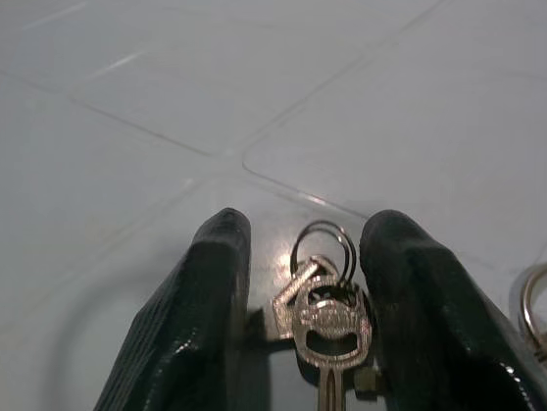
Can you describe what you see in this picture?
Two dark gripper fingers are on either side of a small bunch of metal keys on a ring, over a pale, shiny surface with a few faint lines on it.

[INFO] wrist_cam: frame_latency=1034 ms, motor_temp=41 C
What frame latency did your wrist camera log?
The logged frame latency was 1034 ms.

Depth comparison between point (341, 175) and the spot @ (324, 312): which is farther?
point (341, 175)

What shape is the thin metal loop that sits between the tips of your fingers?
It is round, like a ring.

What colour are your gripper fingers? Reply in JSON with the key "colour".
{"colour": "black"}

